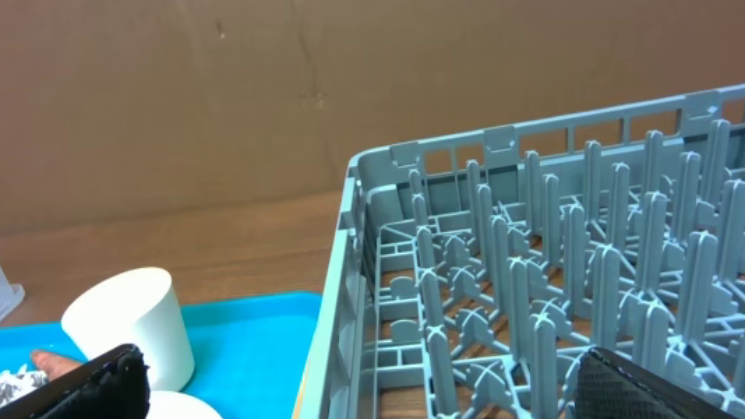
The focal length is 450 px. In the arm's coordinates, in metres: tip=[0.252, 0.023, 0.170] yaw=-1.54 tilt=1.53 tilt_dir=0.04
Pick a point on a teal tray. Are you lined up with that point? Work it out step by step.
Teal tray: pixel (250, 333)
Where the gripper would land if lowered vertically: below the picture
Gap right in the picture ≈ -0.138 m
Gap up in the picture ≈ 0.236 m
Picture right, in the arm's axes = (cos(yaw), sin(yaw)) = (cos(-1.54), sin(-1.54)) = (0.031, -1.000)
Picture up, in the arm's axes = (-sin(yaw), cos(yaw)) = (1.000, 0.031)
Move = gap right * picture right + gap up * picture up = -0.138 * (0.031, -1.000) + 0.236 * (1.000, 0.031) = (0.232, 0.145) m
Goal = tip + move = (0.252, 0.023) + (0.232, 0.145) = (0.484, 0.168) m
Length of the move = sqrt(0.232^2 + 0.145^2) = 0.274 m
Lined up (within 0.02 m)? 0.274 >= 0.02, so no
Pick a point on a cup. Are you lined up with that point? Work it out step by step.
Cup: pixel (127, 310)
Where the gripper would land if lowered vertically: below the picture
Gap right in the picture ≈ -0.188 m
Gap up in the picture ≈ 0.178 m
Picture right, in the arm's axes = (cos(yaw), sin(yaw)) = (cos(-1.54), sin(-1.54)) = (0.031, -1.000)
Picture up, in the arm's axes = (-sin(yaw), cos(yaw)) = (1.000, 0.031)
Move = gap right * picture right + gap up * picture up = -0.188 * (0.031, -1.000) + 0.178 * (1.000, 0.031) = (0.172, 0.194) m
Goal = tip + move = (0.252, 0.023) + (0.172, 0.194) = (0.424, 0.217) m
Length of the move = sqrt(0.172^2 + 0.194^2) = 0.259 m
Lined up (within 0.02 m)? 0.259 >= 0.02, so no
